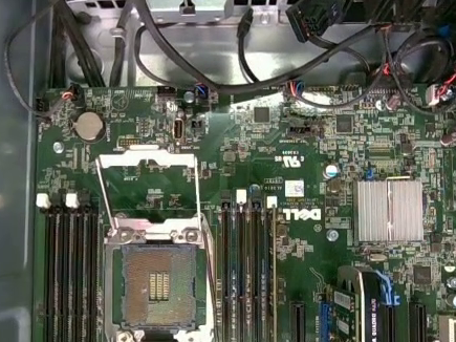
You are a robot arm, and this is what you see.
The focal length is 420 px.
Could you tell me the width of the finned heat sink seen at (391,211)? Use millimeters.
45
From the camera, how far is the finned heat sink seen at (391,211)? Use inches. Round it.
11
